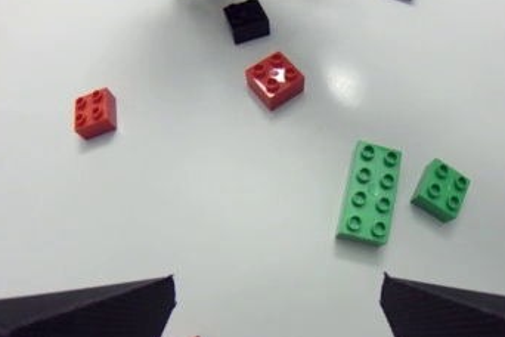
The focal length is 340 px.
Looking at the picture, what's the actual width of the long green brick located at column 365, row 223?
0.032 metres
